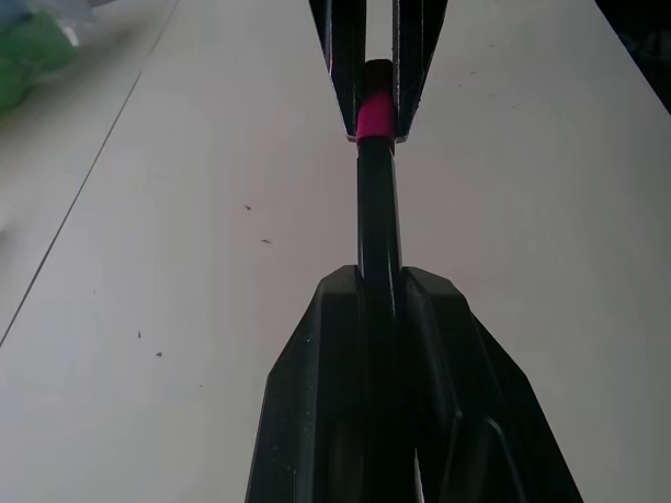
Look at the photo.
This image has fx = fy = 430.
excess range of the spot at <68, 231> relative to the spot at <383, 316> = 0.20 meters
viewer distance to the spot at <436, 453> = 0.06 meters
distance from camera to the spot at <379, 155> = 0.10 meters
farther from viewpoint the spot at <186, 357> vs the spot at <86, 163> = The spot at <86, 163>
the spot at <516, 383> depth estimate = 0.06 meters
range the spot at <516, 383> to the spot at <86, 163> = 0.36 meters
